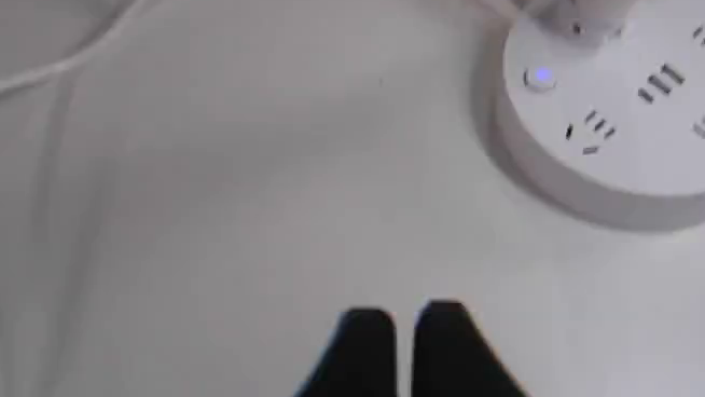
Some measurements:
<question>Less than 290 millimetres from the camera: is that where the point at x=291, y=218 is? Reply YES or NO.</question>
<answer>NO</answer>
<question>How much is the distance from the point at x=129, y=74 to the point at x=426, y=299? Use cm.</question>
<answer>Approx. 20.5 centimetres</answer>
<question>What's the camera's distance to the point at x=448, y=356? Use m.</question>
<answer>Approx. 0.104 metres</answer>
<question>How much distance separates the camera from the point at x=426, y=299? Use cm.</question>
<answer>Approx. 45.9 centimetres</answer>
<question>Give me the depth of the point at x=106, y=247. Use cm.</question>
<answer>Approx. 47.6 centimetres</answer>
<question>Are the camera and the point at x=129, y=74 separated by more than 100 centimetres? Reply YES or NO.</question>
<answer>NO</answer>
